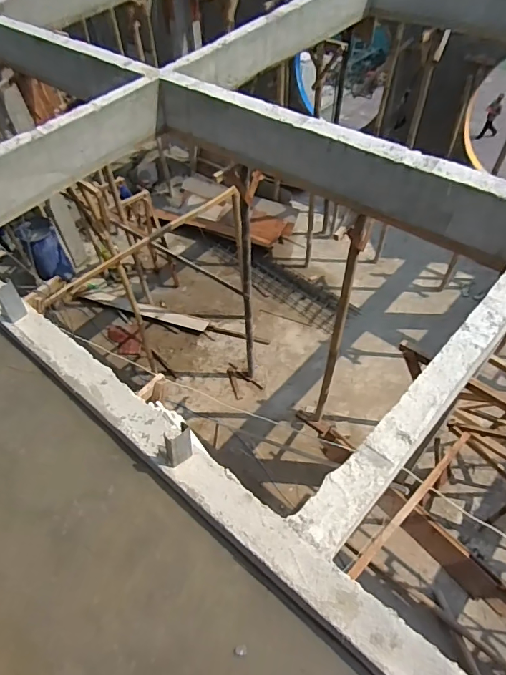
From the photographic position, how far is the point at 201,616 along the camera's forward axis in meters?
1.164

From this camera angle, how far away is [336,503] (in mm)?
1397

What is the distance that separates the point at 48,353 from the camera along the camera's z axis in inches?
65.72

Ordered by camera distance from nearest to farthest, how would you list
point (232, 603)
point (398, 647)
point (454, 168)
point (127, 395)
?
point (398, 647)
point (232, 603)
point (127, 395)
point (454, 168)

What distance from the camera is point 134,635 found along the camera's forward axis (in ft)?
3.738

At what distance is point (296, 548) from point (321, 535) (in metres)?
0.136

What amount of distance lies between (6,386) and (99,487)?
1.821 feet

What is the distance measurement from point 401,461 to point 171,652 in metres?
0.933

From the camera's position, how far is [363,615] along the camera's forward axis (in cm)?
110.5

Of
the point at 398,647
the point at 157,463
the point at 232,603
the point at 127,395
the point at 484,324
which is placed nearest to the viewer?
the point at 398,647

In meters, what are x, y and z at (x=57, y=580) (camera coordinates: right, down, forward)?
(-0.596, 0.745, 1.231)

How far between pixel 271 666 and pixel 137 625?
0.390 meters

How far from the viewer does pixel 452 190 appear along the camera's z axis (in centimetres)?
252.0

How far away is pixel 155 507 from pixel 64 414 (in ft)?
1.671

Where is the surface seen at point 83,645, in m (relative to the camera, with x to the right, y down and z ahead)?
(-0.479, 0.874, 1.126)

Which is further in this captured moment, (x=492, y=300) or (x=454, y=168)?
(x=454, y=168)

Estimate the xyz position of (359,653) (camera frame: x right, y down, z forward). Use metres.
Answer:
(0.271, 0.814, 1.064)

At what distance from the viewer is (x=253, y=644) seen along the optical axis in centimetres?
111.8

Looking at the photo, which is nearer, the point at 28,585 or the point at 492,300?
the point at 28,585

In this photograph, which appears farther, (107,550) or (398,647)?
(107,550)

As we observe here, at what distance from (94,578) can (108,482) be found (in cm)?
29.6

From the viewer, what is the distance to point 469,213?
2.529 meters

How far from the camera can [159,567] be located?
1.249 meters
